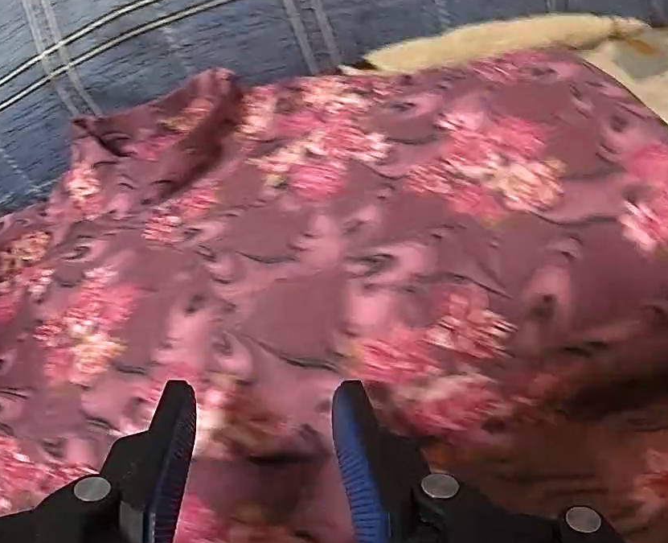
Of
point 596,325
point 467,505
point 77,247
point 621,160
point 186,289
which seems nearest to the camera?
point 467,505

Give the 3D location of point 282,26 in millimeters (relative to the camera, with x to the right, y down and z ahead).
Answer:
(-26, -141, 259)

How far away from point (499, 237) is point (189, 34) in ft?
0.703

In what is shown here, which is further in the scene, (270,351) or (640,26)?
(640,26)

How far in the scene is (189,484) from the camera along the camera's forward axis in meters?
0.130

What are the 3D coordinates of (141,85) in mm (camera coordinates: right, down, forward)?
(-117, -116, 274)

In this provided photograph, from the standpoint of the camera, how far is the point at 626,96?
165 millimetres

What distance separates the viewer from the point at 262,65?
27.3 cm

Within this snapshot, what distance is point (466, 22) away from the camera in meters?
0.259

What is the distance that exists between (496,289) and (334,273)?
0.058 metres

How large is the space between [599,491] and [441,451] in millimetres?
42

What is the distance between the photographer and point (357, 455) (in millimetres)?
92

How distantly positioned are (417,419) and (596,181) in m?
0.096

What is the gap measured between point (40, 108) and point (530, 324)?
316mm

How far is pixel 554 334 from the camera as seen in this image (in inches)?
4.70

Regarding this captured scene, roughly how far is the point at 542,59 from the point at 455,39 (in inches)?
2.86

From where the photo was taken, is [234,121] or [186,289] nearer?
[186,289]

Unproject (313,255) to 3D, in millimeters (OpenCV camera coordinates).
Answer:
(-7, -6, 182)

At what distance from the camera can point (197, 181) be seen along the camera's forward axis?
242 millimetres

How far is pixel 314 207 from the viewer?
20.2cm

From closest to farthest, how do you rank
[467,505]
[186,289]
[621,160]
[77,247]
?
[467,505] → [621,160] → [186,289] → [77,247]

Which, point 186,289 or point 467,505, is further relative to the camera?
point 186,289

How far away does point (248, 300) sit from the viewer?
176 millimetres
